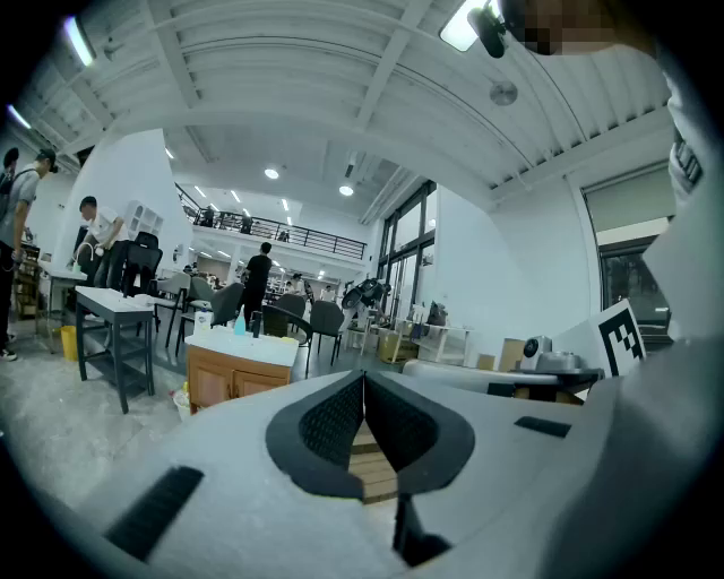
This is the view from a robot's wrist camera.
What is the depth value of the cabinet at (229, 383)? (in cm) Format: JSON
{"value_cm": 68.9}

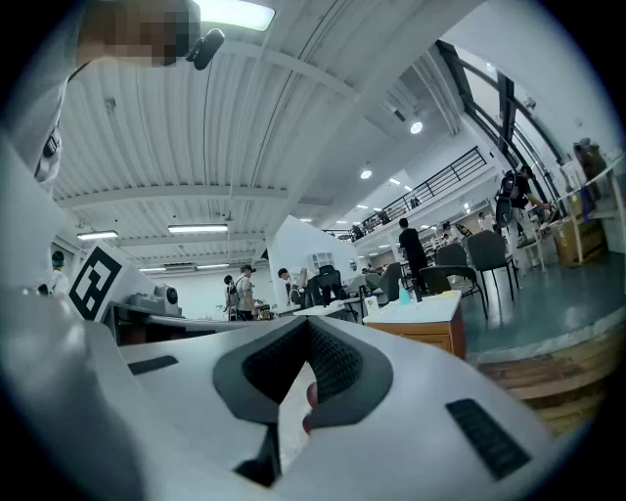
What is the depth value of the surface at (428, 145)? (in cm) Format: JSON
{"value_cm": 430.7}

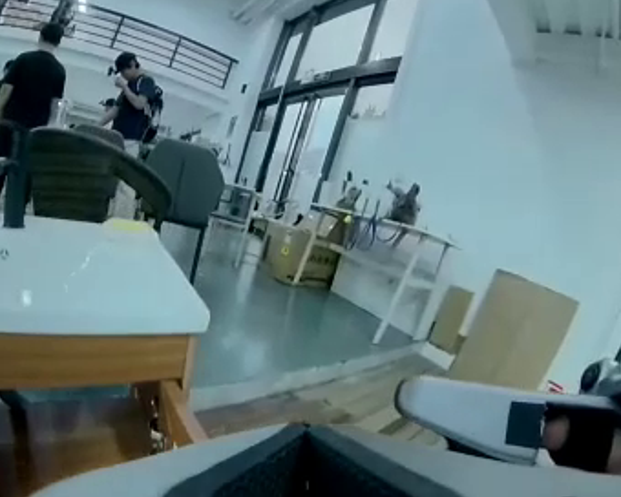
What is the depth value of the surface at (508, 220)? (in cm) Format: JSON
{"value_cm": 178.6}

